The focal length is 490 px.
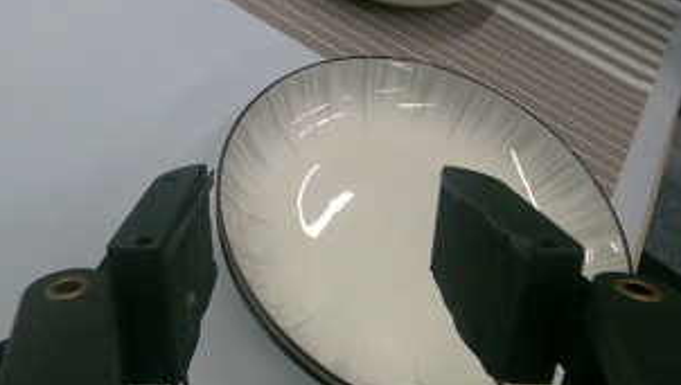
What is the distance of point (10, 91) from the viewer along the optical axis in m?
0.241

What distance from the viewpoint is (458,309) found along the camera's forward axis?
10.0 cm

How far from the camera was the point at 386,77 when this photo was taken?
265 mm

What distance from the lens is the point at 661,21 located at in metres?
0.445

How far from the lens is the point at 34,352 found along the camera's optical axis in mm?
56

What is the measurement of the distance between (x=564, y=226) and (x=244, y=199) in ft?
0.513

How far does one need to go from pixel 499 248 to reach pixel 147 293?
5.8cm

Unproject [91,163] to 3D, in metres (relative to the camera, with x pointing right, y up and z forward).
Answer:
(-0.122, 0.014, 0.228)

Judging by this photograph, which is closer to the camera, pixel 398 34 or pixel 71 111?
pixel 71 111

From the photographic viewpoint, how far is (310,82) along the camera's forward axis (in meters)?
0.245

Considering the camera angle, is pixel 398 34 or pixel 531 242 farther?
pixel 398 34

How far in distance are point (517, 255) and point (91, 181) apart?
0.672ft

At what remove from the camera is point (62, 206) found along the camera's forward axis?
0.693 feet

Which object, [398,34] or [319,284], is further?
[398,34]

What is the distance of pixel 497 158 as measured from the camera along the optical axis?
0.270m

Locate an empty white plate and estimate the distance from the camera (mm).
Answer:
(379, 221), 237 mm

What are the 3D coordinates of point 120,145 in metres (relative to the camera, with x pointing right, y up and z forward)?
(-0.111, 0.024, 0.238)
